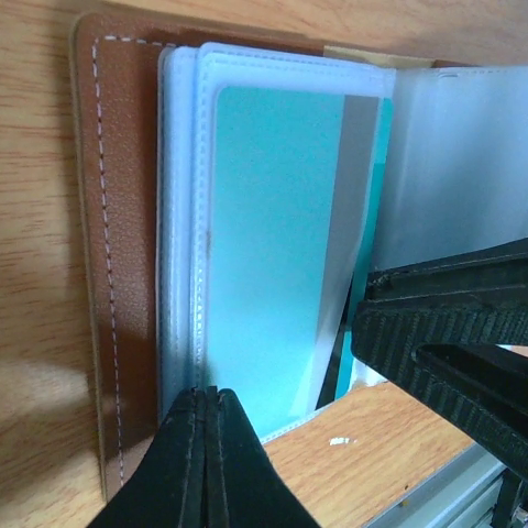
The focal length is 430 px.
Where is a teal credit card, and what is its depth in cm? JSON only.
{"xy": [278, 142], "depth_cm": 8.8}
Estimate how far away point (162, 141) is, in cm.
7.8
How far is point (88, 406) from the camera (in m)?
0.090
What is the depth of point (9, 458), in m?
0.083
